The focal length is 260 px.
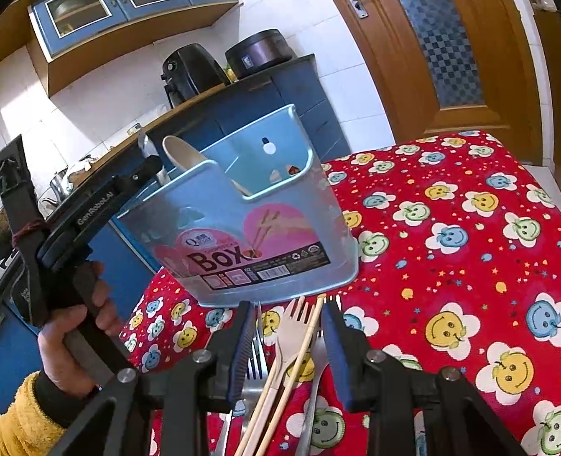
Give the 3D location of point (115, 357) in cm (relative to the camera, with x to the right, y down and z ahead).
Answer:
(-13.7, 10.4, 15.9)

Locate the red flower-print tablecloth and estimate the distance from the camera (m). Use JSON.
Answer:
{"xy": [473, 246], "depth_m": 0.165}

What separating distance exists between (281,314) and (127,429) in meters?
0.183

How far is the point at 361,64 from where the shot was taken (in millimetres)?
1090

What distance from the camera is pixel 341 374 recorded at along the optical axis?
0.076m

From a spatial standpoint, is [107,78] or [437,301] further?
[107,78]

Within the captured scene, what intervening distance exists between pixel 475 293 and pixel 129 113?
1.375 metres

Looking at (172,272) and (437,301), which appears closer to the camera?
(437,301)

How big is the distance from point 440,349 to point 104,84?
1455mm

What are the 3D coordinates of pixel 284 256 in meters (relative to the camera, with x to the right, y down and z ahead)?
(0.003, 0.022, 0.200)

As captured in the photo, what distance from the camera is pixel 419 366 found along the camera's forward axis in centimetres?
12.4

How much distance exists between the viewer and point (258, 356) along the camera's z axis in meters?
0.189

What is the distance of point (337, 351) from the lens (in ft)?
0.286

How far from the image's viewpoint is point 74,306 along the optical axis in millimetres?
142

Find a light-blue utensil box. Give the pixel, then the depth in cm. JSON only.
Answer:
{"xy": [253, 225], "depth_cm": 18.5}

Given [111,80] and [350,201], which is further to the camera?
[111,80]

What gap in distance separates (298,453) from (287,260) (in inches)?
5.66

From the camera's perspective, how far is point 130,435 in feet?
0.139

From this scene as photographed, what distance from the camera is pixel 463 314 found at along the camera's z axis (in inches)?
5.17

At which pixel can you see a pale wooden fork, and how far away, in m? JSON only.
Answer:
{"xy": [289, 330], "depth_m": 0.187}
